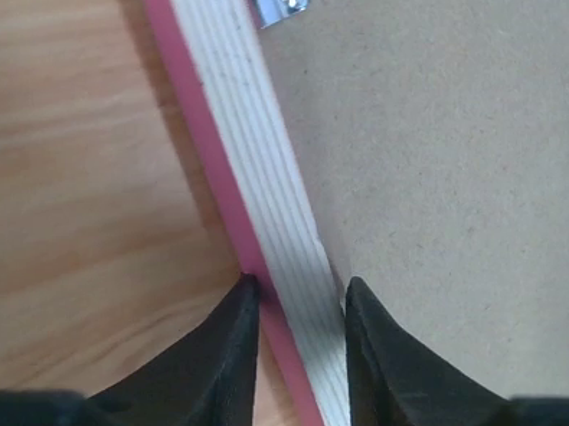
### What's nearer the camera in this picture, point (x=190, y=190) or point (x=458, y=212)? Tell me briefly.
Point (x=190, y=190) is nearer.

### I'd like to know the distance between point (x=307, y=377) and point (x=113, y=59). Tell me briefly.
Approximately 0.086 metres.

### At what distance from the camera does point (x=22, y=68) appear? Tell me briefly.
Estimated at 0.117 metres.

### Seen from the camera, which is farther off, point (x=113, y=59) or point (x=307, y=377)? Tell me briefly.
Point (x=307, y=377) lies farther out.

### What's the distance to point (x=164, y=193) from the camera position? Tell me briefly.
It's 0.136 metres away.

